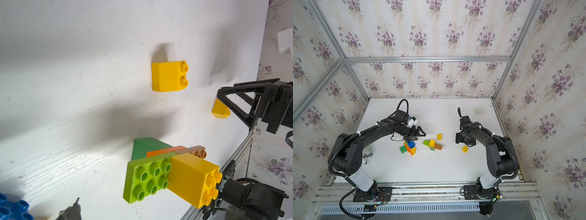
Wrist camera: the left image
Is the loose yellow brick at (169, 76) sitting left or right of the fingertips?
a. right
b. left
a.
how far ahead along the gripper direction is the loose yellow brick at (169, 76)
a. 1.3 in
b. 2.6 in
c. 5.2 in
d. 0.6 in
c.
